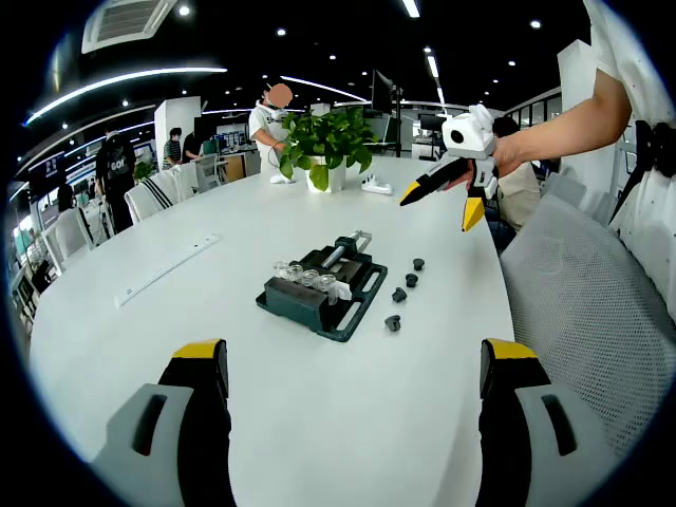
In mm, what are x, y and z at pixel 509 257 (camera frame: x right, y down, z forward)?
(297, 17, 335)

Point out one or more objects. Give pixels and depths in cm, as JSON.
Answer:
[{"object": "vise", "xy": [322, 290], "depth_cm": 24.0}]

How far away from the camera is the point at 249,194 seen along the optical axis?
2.606 feet

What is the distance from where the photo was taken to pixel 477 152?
26.9 centimetres

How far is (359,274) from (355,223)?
22.7 cm

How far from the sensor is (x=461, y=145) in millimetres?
282

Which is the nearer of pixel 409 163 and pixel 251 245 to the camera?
pixel 251 245

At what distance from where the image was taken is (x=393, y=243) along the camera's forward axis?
424mm

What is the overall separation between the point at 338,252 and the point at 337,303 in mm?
90

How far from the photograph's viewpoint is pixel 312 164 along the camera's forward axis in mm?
669

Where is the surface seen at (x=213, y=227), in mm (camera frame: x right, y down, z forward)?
(-362, -54, 517)

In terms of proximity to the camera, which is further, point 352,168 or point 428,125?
point 428,125

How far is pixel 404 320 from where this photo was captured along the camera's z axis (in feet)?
0.83

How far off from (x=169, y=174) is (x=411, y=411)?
1.19m

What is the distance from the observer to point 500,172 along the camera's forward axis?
287mm

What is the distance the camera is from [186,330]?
0.724 ft

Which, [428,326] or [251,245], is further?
[251,245]

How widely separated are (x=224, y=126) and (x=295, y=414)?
678.3 centimetres
